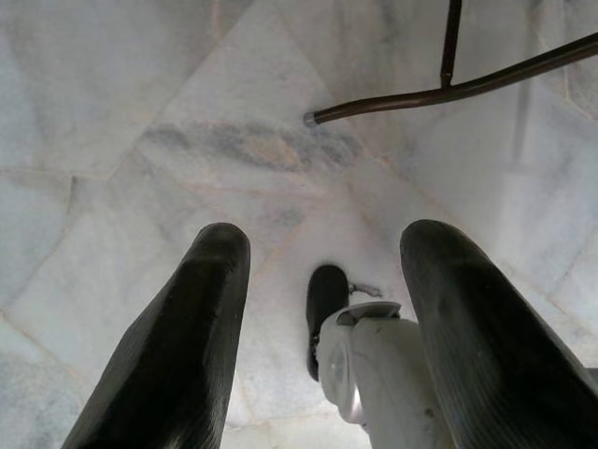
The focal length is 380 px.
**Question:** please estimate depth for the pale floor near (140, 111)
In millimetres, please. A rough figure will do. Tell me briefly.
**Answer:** About 669 mm from the camera.

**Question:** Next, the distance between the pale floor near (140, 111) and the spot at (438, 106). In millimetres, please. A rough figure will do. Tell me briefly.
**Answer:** About 525 mm, straight-line.

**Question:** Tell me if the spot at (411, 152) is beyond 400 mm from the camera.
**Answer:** Yes

